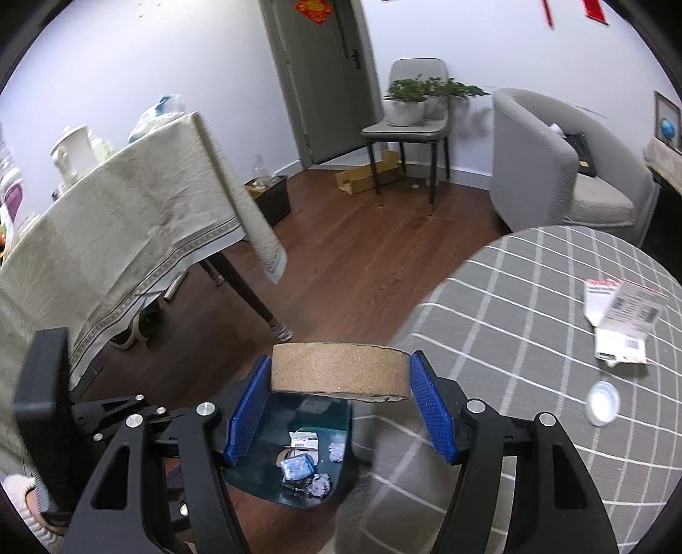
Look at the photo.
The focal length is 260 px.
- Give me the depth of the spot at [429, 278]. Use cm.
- Approximately 94.0 centimetres
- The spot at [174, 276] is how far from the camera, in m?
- Approximately 0.445 metres
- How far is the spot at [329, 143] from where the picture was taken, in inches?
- Approximately 86.5 inches
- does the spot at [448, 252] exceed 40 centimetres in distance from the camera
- Yes
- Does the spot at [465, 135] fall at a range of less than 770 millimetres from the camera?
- No
